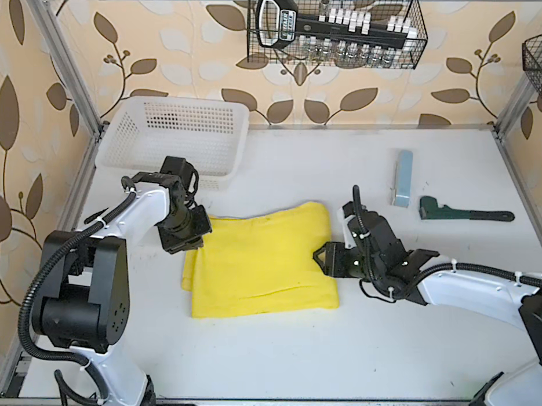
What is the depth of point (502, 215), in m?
1.025
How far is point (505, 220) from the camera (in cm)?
102.6
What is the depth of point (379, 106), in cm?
121.3
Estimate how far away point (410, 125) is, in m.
1.268
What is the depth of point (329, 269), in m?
0.801
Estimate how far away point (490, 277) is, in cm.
54.4
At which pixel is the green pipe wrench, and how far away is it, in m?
(430, 208), 1.045 m
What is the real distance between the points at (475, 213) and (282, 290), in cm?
54.0
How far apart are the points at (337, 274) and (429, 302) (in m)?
0.205
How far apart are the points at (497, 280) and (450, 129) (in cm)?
80.1
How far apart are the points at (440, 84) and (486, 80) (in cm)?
11.6
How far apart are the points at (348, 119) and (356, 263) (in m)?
0.581
